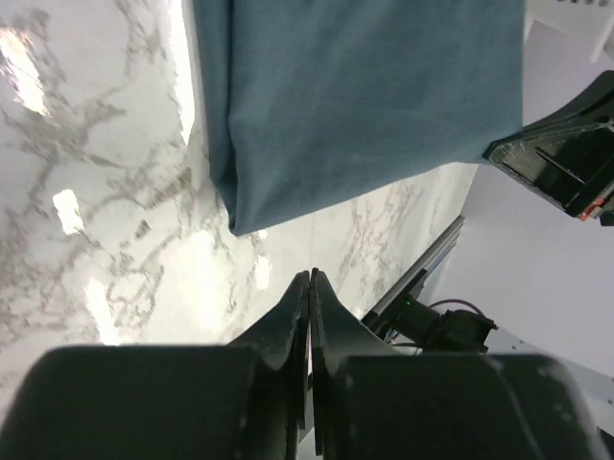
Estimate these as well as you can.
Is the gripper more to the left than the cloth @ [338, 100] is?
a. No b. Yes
b. Yes
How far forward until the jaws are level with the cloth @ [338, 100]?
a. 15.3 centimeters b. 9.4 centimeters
b. 9.4 centimeters
